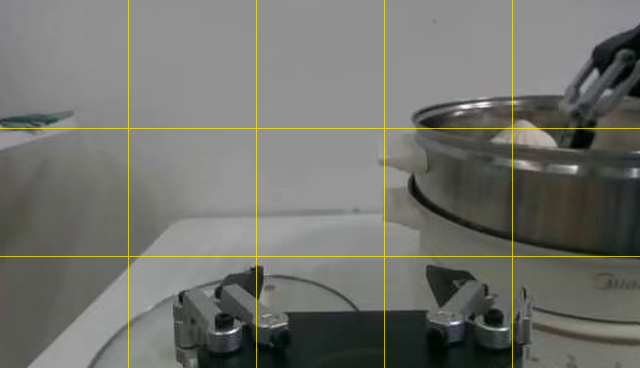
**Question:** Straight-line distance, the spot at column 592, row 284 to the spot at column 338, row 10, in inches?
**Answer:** 20.6

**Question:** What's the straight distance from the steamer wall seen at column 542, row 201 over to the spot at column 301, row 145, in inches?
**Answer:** 18.9

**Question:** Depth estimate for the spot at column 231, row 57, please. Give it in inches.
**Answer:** 26.5

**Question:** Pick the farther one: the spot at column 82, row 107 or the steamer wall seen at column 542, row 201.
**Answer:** spot at column 82, row 107

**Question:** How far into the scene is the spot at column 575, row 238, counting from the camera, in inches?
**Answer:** 11.1

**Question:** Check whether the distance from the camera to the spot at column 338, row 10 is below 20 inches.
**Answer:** no

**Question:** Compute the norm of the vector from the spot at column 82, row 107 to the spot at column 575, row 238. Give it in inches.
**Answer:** 29.7

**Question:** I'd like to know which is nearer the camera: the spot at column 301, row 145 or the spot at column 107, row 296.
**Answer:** spot at column 107, row 296

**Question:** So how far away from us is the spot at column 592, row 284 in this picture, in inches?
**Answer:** 11.3

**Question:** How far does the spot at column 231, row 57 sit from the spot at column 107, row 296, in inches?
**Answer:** 15.9

